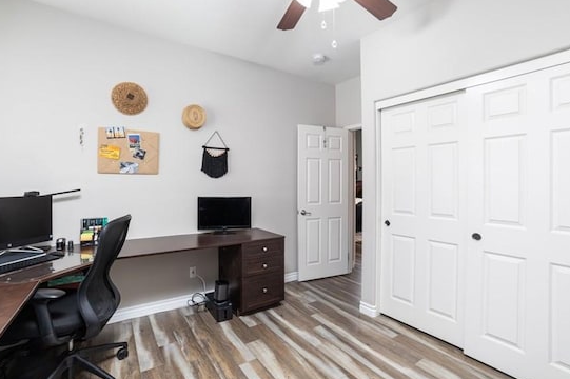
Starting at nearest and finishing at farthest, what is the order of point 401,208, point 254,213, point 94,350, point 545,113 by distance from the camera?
point 545,113 → point 94,350 → point 401,208 → point 254,213

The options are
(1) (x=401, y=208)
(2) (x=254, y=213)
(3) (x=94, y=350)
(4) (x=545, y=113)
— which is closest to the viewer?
(4) (x=545, y=113)

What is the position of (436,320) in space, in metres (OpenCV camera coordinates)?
(1.27, 1.09, 2.30)

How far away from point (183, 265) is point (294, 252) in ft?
4.76

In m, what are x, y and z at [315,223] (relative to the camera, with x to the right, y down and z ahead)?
(0.42, 0.46, 3.76)

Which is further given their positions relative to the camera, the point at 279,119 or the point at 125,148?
the point at 279,119

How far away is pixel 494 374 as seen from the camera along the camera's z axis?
6.20ft

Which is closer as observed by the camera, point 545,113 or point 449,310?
point 545,113

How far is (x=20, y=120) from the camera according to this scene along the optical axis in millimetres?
2305

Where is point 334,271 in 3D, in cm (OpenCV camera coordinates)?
(70, 114, 389)

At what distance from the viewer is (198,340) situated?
2.34 m

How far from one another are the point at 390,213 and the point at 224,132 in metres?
2.03

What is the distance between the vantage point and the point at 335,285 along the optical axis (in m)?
3.56

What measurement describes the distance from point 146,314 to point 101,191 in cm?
128

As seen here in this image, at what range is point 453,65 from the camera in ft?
6.98

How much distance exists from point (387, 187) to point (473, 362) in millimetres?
1488

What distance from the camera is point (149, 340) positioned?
2.34m

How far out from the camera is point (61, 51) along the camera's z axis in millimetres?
2450

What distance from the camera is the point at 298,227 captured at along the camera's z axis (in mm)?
3690

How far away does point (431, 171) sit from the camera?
233cm

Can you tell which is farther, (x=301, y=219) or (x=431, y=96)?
(x=301, y=219)

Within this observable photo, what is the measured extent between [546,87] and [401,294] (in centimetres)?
191

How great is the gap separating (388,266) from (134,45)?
130 inches
